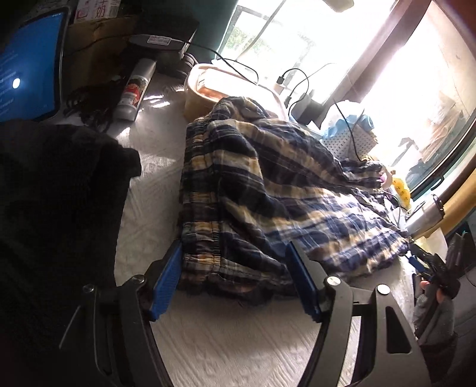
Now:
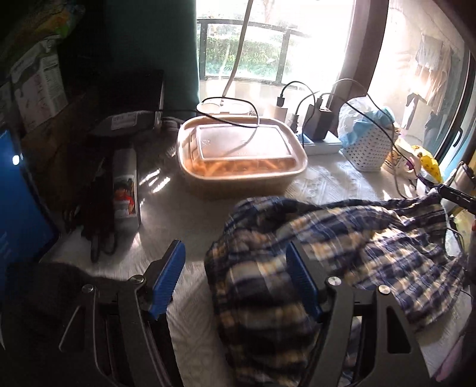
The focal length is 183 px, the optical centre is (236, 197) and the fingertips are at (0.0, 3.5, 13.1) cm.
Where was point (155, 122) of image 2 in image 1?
[181, 50]
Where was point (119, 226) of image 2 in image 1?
[119, 110]
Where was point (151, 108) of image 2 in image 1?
[183, 40]
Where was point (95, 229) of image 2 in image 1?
[95, 110]
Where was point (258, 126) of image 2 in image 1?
[256, 86]
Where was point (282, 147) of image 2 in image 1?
[271, 104]
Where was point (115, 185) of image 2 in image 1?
[130, 80]
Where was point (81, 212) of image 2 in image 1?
[83, 102]
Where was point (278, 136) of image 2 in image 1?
[271, 98]
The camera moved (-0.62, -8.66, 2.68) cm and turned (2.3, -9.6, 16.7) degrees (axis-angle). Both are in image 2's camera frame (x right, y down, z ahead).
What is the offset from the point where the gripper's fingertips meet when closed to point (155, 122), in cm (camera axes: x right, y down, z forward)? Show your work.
In image 1: (181, 50)
Lens distortion: too large to triangulate
Depth ≈ 17.9 cm
Right of the camera ≈ -9.0 cm
Down from the camera ≈ -8.4 cm
Offset = (right, down, depth) - fingertips = (-9.0, -8.4, 17.9) - (0.0, 3.5, 13.1) = (-9.0, -11.9, 4.8) cm
Between the fingers? no
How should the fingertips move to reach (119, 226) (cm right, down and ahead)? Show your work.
In image 1: (119, 110)
Lens distortion: too large to triangulate
Depth ≈ 16.6 cm
Right of the camera ≈ -12.6 cm
Down from the camera ≈ 3.2 cm
Offset = (right, down, depth) - fingertips = (-12.6, 3.2, 16.6) - (0.0, 3.5, 13.1) = (-12.6, -0.3, 3.5) cm
Between the fingers? no
